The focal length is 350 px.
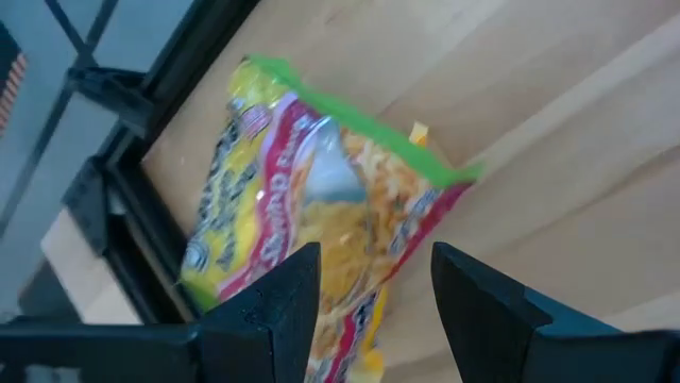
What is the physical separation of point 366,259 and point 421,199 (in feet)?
0.114

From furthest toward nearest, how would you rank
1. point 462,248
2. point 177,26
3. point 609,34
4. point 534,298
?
point 177,26
point 462,248
point 609,34
point 534,298

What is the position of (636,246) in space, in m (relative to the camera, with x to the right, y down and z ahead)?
(0.124, 0.022, 0.143)

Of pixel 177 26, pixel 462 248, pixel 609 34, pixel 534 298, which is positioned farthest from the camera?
pixel 177 26

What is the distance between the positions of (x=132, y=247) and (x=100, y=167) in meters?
0.065

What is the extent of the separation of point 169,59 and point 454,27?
18.1 cm

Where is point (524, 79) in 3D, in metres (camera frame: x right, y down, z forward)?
(0.080, -0.051, 0.151)

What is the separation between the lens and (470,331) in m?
0.079

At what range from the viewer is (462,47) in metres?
0.160

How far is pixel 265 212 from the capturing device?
0.529ft

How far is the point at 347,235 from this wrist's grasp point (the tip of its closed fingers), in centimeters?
3.3

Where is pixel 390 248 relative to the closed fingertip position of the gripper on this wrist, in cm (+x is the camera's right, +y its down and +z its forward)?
(0.9, 0.3, 3.3)

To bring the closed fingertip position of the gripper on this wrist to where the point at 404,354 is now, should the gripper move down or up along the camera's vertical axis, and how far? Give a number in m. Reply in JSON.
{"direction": "down", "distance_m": 0.073}

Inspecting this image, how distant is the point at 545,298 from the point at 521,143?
105 mm

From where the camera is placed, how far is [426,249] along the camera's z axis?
181 millimetres

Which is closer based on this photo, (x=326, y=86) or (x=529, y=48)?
(x=529, y=48)

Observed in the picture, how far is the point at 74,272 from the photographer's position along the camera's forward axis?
0.298 m

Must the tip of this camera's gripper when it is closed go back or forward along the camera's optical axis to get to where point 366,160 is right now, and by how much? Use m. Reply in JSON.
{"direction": "forward", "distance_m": 0.027}

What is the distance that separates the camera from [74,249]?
0.293 meters

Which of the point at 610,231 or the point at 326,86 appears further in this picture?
the point at 326,86

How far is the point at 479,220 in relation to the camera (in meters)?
0.168

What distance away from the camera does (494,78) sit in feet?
0.512

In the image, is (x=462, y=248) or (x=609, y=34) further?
(x=462, y=248)

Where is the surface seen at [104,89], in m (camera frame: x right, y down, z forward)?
(-0.171, -0.075, 0.244)

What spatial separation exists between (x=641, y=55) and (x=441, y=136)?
0.082 m

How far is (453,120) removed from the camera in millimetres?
166

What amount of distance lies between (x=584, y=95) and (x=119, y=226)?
30.1 centimetres
